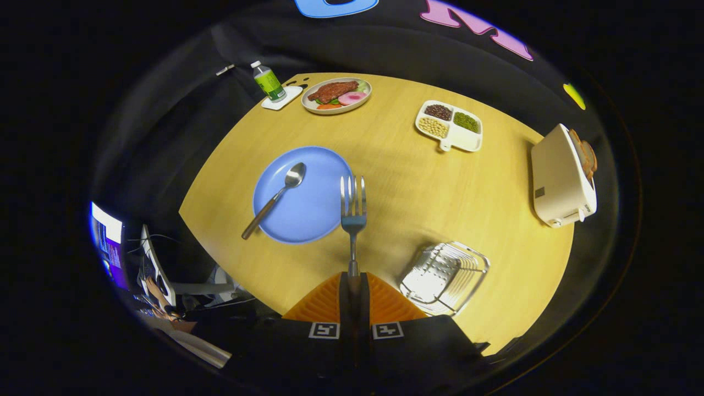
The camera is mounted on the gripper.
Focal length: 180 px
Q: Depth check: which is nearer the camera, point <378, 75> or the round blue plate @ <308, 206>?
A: the round blue plate @ <308, 206>
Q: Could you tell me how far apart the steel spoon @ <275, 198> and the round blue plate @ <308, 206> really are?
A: 6.9 cm
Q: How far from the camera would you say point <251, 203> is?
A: About 36.3 cm from the camera.
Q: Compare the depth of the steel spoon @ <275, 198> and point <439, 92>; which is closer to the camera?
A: The closer one is the steel spoon @ <275, 198>.
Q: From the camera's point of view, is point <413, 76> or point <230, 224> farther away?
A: point <413, 76>
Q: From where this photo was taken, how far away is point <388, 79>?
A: 47.1 cm, roughly.
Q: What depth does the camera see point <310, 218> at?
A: I'd say 31.9 cm.
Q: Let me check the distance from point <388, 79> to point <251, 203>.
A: I'd say 61.8 cm.
